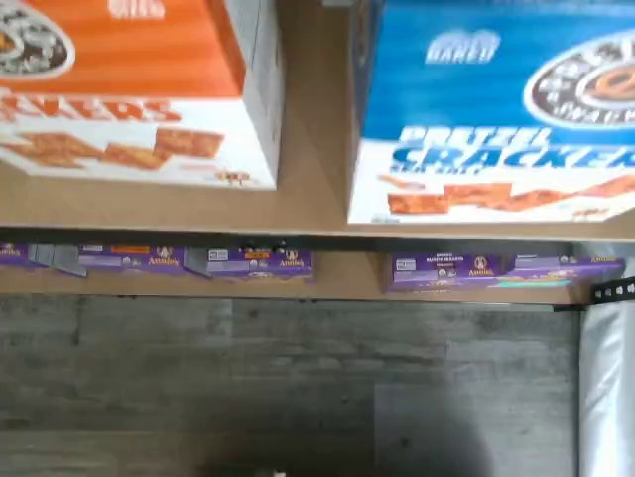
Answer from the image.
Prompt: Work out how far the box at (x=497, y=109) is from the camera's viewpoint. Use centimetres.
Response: 18.3

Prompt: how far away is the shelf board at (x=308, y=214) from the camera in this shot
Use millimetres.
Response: 332

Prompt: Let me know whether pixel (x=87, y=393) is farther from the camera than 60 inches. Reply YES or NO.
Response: NO.

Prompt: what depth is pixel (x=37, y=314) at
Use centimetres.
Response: 106.4

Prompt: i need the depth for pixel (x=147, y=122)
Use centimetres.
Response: 23.1

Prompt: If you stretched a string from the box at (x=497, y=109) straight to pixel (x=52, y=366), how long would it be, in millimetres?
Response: 1045

